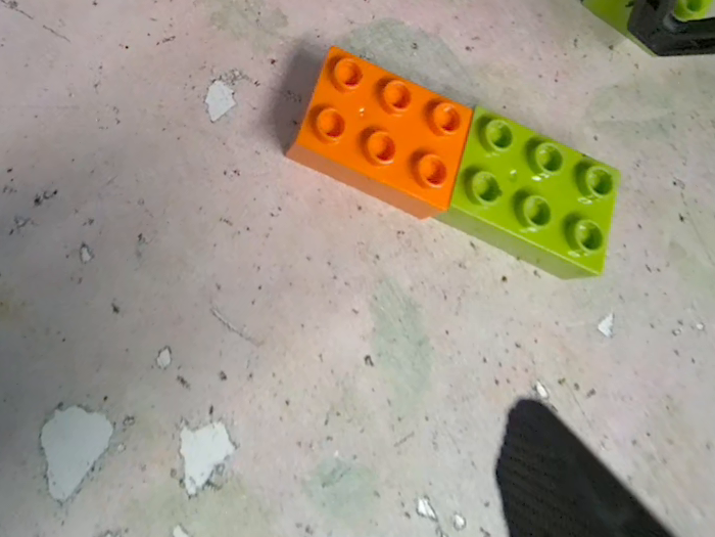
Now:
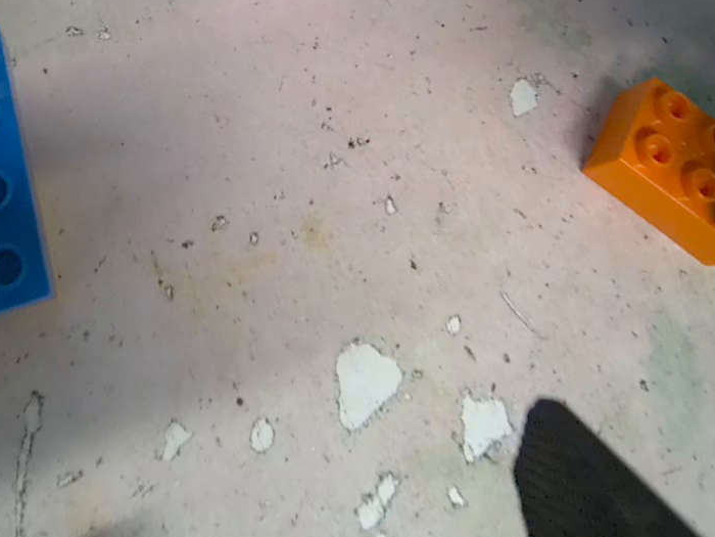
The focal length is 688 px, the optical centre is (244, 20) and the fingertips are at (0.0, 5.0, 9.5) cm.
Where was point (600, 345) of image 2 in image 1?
[320, 334]
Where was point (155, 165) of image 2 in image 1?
out of view
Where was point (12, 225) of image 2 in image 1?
out of view
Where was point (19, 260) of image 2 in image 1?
out of view
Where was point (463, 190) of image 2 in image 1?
[162, 215]
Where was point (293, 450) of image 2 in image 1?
out of view
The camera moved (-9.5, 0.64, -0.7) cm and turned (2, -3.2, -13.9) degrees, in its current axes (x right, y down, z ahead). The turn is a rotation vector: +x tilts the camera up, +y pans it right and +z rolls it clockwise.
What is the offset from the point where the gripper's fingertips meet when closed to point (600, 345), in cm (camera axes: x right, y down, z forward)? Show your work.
Match in image 1: (320, 334)
Lens distortion: small
Corrected for the turn = (320, 334) rotated by (-2, 3.2, 13.9) degrees = (278, 379)
Parallax in x = 278 - 600 = -322 px
Pixels from centre = 278 - 244 = 34 px
Depth = (focal length · move right - pixels from centre · move ahead) / parallax = (688 · (-9.5) - 34 · (-0.7)) / (-322) = (-6536 - (-23.8)) / (-322) = -6512.2 / (-322) = 20.2 cm
Right of the camera ≈ 10.5 cm
Down from the camera ≈ 8.9 cm
From the fingertips = (right, down, depth) - fingertips = (10.5, 8.9, 20.2) - (0.0, 5.0, 9.5) = (10.5, 3.9, 10.7) cm
If I closed now, would that point be between the fingertips? no
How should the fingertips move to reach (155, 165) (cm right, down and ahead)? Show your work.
Match in image 1: out of view, so can't triangulate
Estimated depth ≈ 20.4 cm
Right of the camera ≈ -2.6 cm
Down from the camera ≈ 4.0 cm
From the fingertips = (right, down, depth) - fingertips = (-2.6, 4.0, 20.4) - (0.0, 5.0, 9.5) = (-2.6, -1.0, 10.9) cm
If I closed now, would that point be between the fingertips? no
